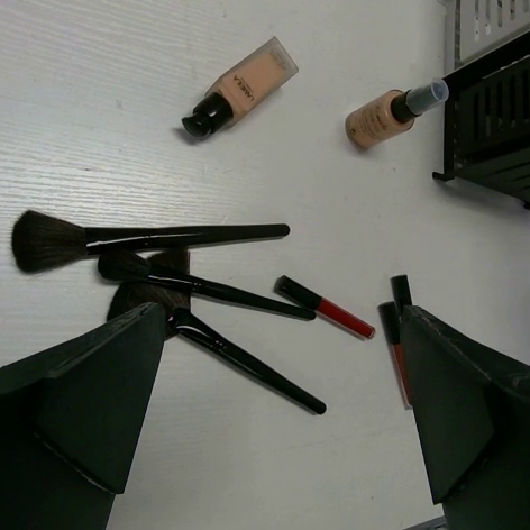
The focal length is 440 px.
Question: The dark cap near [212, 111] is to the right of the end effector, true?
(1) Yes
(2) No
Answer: 2

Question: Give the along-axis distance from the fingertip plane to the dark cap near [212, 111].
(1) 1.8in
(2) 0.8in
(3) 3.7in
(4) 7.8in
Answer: 4

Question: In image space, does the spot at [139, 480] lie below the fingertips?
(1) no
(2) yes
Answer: 2

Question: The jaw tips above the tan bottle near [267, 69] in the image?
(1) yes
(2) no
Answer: 2

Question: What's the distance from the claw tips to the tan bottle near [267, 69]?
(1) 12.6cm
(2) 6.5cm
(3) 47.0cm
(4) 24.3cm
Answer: 4

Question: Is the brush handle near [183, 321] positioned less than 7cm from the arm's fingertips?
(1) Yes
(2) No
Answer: 2

